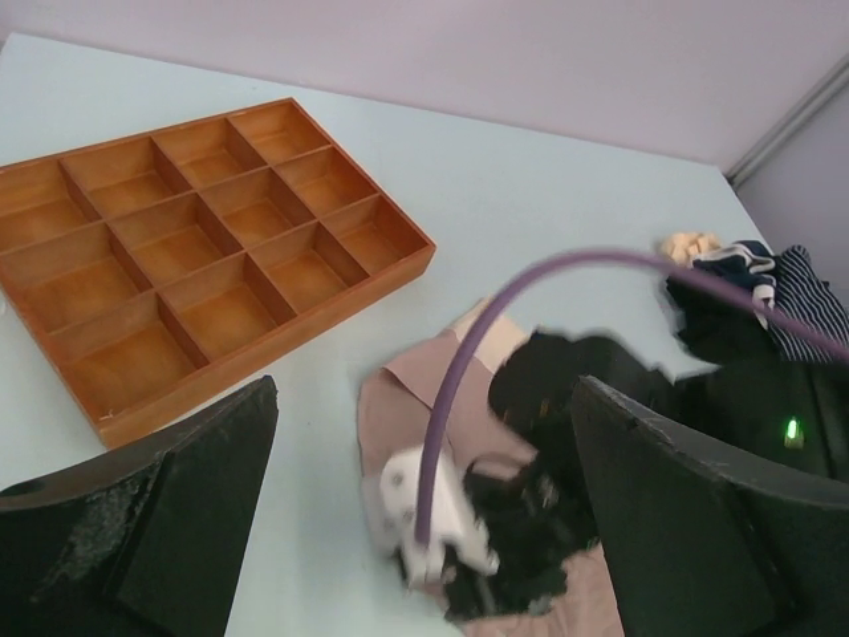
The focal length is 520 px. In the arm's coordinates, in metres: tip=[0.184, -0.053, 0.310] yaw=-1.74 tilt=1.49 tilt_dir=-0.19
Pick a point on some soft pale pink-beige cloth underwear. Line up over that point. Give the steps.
Soft pale pink-beige cloth underwear: at (395, 397)
Spot straight below the gripper: (304, 566)
Gap right in the image ≈ 0.066 m
Gap up in the image ≈ 0.152 m
Image right, in the arm's axes = (cos(yaw), sin(yaw)) = (cos(-1.74), sin(-1.74)) = (-0.168, -0.986)
Image up, in the arm's axes = (-sin(yaw), cos(yaw)) = (0.986, -0.168)
Move = gap right · image right + gap up · image up = 0.066 · (-0.168, -0.986) + 0.152 · (0.986, -0.168) = (0.139, -0.091) m
Goal = tip + move = (0.184, -0.053) + (0.139, -0.091) = (0.323, -0.144) m
Length of the move = √(0.139² + (-0.091)²) = 0.166 m
Lined up to begin with (within 0.02 m)? 0.166 ≥ 0.02, so no
